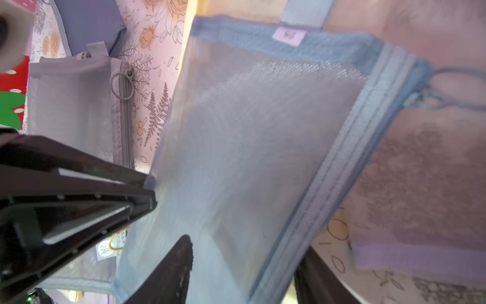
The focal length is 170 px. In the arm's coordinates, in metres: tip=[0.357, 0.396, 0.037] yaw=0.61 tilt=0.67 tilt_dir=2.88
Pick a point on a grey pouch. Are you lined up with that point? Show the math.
Grey pouch: at (90, 21)
Where the gripper would land, going straight down: (256, 230)
Error right in the image ≈ -0.213 m
Error up in the image ≈ 0.198 m
Image right, in the arm's axes = (cos(yaw), sin(yaw)) = (cos(0.61), sin(0.61)) = (0.820, 0.573)
Image up, in the arm's axes = (-sin(yaw), cos(yaw)) = (-0.573, 0.820)
Move = error right × image right + error up × image up = -0.213 × (0.820, 0.573) + 0.198 × (-0.573, 0.820) = (-0.288, 0.040) m
New position = tip + move = (0.357, 0.396) + (-0.288, 0.040) = (0.069, 0.436) m
Length of the move = √((-0.288)² + 0.040²) = 0.291 m
Lined up (within 0.02 m)? 0.291 ≥ 0.02, so no
